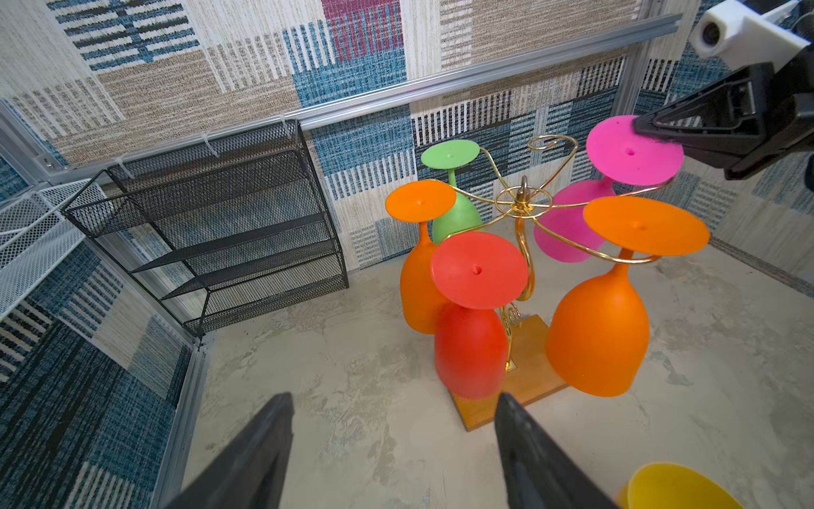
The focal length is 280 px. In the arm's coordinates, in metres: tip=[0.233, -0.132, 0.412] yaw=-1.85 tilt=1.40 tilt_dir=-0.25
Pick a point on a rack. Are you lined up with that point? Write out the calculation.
Rack: at (227, 197)
Where the gripper would land if lowered vertically: below the image
Gap right in the image ≈ -0.254 m
Gap up in the image ≈ 0.340 m
Image right, in the arm's axes = (cos(yaw), sin(yaw)) = (cos(-1.85), sin(-1.85)) = (-0.276, -0.961)
Image up, in the arm's axes = (-sin(yaw), cos(yaw)) = (0.961, -0.276)
Move = gap right × image right + gap up × image up = -0.254 × (-0.276, -0.961) + 0.340 × (0.961, -0.276) = (0.397, 0.150) m
New position = tip + move = (0.233, -0.132) + (0.397, 0.150) = (0.630, 0.018) m
Length of the move = √(0.397² + 0.150²) = 0.424 m
Lined up (within 0.02 m)? 0.424 ≥ 0.02, so no
